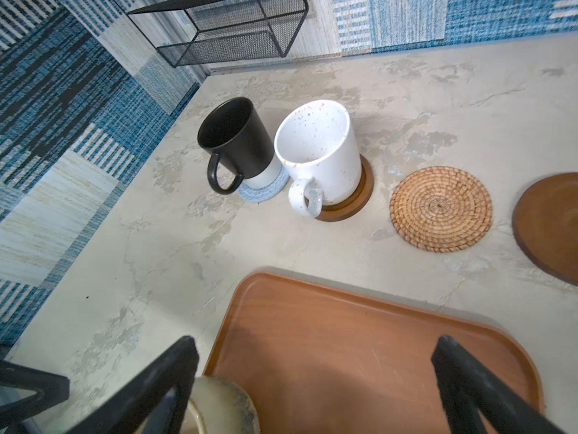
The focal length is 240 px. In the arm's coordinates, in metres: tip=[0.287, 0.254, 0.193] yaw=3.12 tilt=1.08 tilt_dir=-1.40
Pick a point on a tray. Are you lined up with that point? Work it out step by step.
Tray: at (325, 353)
Spot straight below the gripper: (375, 371)
Offset right in the image ≈ -0.049 m
Offset up in the image ≈ 0.015 m
Image right, in the arm's axes = (cos(yaw), sin(yaw)) = (cos(3.12), sin(3.12)) = (-1.000, 0.022)
Image up, in the arm's axes = (-sin(yaw), cos(yaw)) = (-0.022, -1.000)
Move = offset right × image right + offset up × image up = -0.049 × (-1.000, 0.022) + 0.015 × (-0.022, -1.000) = (0.049, -0.016) m
New position = tip + move = (0.287, 0.254) + (0.049, -0.016) = (0.336, 0.238) m
Length of the move = √(0.049² + (-0.016)²) = 0.052 m
Lined up (within 0.02 m)? 0.052 ≥ 0.02, so no
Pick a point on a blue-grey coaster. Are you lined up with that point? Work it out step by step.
Blue-grey coaster: at (251, 195)
Spot straight below the gripper: (375, 371)
Offset right in the image ≈ -0.165 m
Offset up in the image ≈ 0.230 m
Image right, in the arm's axes = (cos(yaw), sin(yaw)) = (cos(3.12), sin(3.12)) = (-1.000, 0.022)
Image up, in the arm's axes = (-sin(yaw), cos(yaw)) = (-0.022, -1.000)
Move = offset right × image right + offset up × image up = -0.165 × (-1.000, 0.022) + 0.230 × (-0.022, -1.000) = (0.160, -0.234) m
New position = tip + move = (0.287, 0.254) + (0.160, -0.234) = (0.447, 0.020) m
Length of the move = √(0.160² + (-0.234)²) = 0.283 m
Lined up (within 0.02 m)? 0.283 ≥ 0.02, so no
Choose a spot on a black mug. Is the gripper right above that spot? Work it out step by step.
Black mug: at (241, 137)
Spot straight below the gripper: (375, 371)
Offset right in the image ≈ -0.120 m
Offset up in the image ≈ 0.235 m
Image right, in the arm's axes = (cos(yaw), sin(yaw)) = (cos(3.12), sin(3.12)) = (-1.000, 0.022)
Image up, in the arm's axes = (-sin(yaw), cos(yaw)) = (-0.022, -1.000)
Move = offset right × image right + offset up × image up = -0.120 × (-1.000, 0.022) + 0.235 × (-0.022, -1.000) = (0.115, -0.238) m
New position = tip + move = (0.287, 0.254) + (0.115, -0.238) = (0.402, 0.016) m
Length of the move = √(0.115² + (-0.238)²) = 0.264 m
Lined up (within 0.02 m)? 0.264 ≥ 0.02, so no
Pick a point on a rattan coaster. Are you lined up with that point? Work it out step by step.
Rattan coaster: at (441, 207)
Spot straight below the gripper: (375, 371)
Offset right in the image ≈ 0.098 m
Offset up in the image ≈ 0.151 m
Image right, in the arm's axes = (cos(yaw), sin(yaw)) = (cos(3.12), sin(3.12)) = (-1.000, 0.022)
Image up, in the arm's axes = (-sin(yaw), cos(yaw)) = (-0.022, -1.000)
Move = offset right × image right + offset up × image up = 0.098 × (-1.000, 0.022) + 0.151 × (-0.022, -1.000) = (-0.101, -0.149) m
New position = tip + move = (0.287, 0.254) + (-0.101, -0.149) = (0.186, 0.105) m
Length of the move = √((-0.101)² + (-0.149)²) = 0.180 m
Lined up (within 0.02 m)? 0.180 ≥ 0.02, so no
